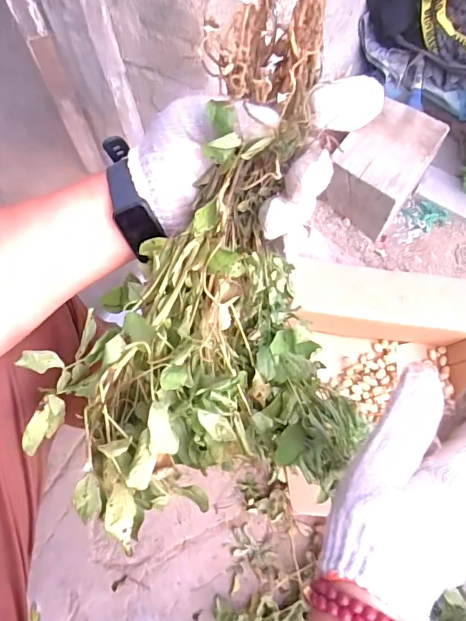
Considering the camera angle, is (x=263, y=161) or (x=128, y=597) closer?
(x=263, y=161)

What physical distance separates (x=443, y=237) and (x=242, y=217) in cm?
85.9

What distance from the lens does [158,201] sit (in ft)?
0.953

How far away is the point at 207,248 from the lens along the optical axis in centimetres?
27.5

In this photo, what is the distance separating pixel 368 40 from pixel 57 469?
118.2 cm

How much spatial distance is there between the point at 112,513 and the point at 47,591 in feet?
1.712

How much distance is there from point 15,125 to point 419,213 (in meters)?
0.848

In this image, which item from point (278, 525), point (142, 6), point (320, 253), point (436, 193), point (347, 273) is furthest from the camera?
point (436, 193)

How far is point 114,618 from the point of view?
649 millimetres

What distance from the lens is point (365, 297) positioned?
0.775m

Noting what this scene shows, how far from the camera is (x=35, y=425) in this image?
294mm

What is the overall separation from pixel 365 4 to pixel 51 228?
1127mm

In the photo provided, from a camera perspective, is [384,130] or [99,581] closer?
[99,581]

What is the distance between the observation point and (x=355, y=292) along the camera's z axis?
775mm

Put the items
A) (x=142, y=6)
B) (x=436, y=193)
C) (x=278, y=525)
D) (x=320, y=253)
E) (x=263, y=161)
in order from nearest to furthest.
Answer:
(x=263, y=161), (x=142, y=6), (x=278, y=525), (x=320, y=253), (x=436, y=193)

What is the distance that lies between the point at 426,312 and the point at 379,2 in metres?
0.775

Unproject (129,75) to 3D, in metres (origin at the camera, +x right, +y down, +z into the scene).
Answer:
(-0.169, -0.384, 0.741)

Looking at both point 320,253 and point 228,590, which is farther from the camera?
point 320,253

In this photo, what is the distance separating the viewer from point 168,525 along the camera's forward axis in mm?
706

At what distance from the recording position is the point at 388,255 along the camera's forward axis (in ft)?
3.164

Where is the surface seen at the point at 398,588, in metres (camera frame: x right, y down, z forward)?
(0.079, 0.133, 0.216)

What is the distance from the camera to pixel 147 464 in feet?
0.899

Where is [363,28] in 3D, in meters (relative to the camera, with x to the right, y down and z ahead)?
(0.319, -0.690, 1.110)
